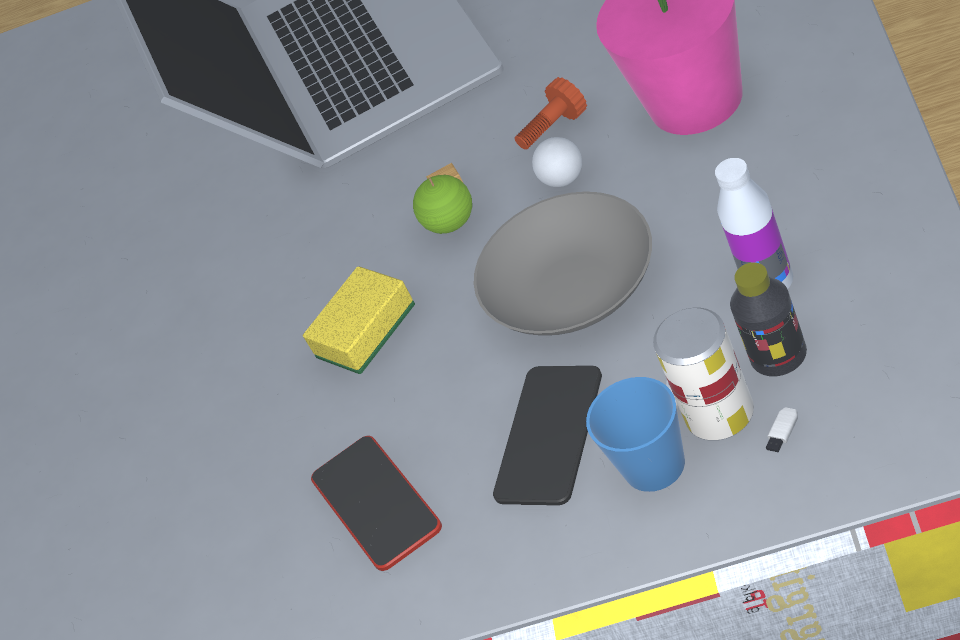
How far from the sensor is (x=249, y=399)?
2059mm

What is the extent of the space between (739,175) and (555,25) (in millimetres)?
545

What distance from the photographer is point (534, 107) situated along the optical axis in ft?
7.243

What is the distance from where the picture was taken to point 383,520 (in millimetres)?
1882

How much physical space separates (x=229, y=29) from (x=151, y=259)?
0.331 m

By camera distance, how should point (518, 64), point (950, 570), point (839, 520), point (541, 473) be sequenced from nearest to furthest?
point (950, 570)
point (839, 520)
point (541, 473)
point (518, 64)

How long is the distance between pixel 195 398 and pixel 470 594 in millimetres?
442

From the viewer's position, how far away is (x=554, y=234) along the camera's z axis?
204.8 centimetres

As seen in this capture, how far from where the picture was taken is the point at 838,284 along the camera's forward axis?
6.219 feet

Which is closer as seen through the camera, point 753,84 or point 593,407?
point 593,407

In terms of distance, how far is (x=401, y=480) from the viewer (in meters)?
1.907

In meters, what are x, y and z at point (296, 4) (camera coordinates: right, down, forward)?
(-0.230, -0.395, 2.462)

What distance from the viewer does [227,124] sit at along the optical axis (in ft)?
7.113

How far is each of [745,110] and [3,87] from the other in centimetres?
103.5

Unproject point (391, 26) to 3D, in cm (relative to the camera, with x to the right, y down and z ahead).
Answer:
(-10.7, -35.4, 237.0)

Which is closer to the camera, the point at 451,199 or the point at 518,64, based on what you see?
the point at 451,199

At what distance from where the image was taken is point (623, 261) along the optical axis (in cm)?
199.9
